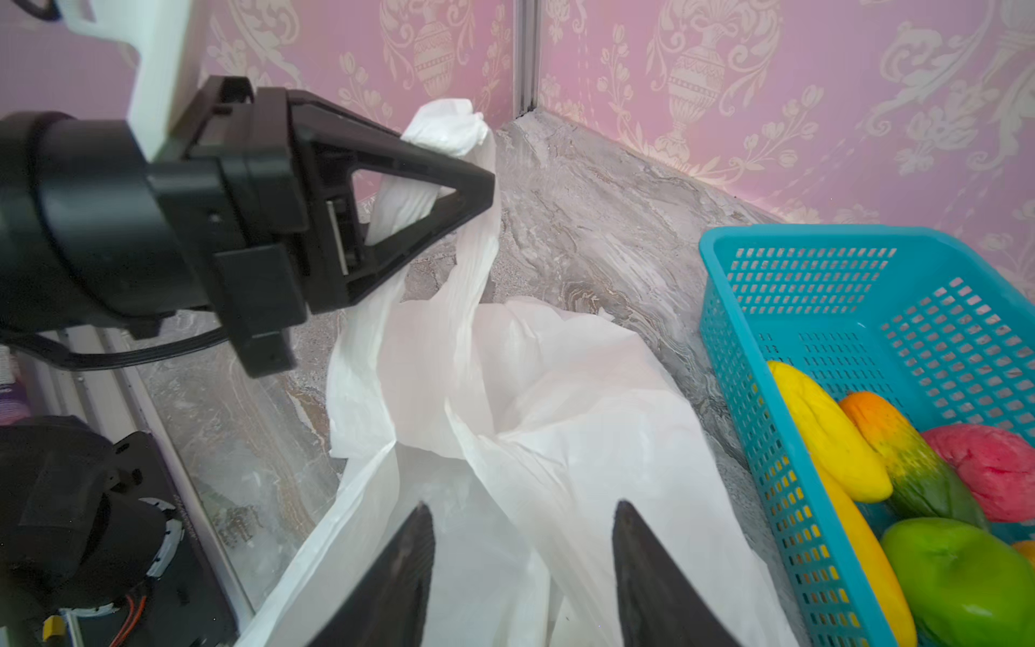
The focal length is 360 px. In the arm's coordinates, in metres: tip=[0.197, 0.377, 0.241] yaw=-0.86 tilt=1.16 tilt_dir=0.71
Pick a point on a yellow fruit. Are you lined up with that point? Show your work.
Yellow fruit: pixel (839, 448)
Going straight down, the gripper lands at: (516, 597)
Gap right in the image ~ 0.260 m
Gap up in the image ~ 0.088 m
Image right, in the arm's axes = (cos(yaw), sin(yaw)) = (cos(-0.86), sin(-0.86)) = (0.652, -0.758)
Image up, in the arm's axes = (-sin(yaw), cos(yaw)) = (0.758, 0.652)
Move = gap right * image right + gap up * image up = 0.260 * (0.652, -0.758) + 0.088 * (0.758, 0.652) = (0.236, -0.140) m
New position = tip + move = (0.197, 0.377) + (0.236, -0.140) = (0.433, 0.237) m
Distance to move = sqrt(0.236**2 + (-0.140)**2) = 0.274 m
Lined up (within 0.02 m)? 0.274 >= 0.02, so no
